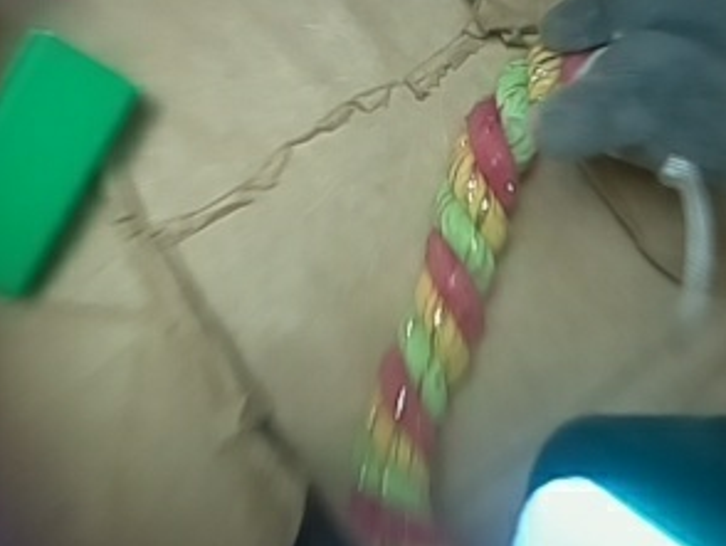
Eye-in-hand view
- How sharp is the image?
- Somewhat blurry and low resolution.
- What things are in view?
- A green block, a twisted pink, yellow and green rope-like item, a soft-looking grey object with a pale cord-like part, and dark gripper parts with a bright patch, over a creased brown surface.
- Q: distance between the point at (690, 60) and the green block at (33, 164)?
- 13.9 centimeters
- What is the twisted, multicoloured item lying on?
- It is lying on a creased brown surface that looks like paper.
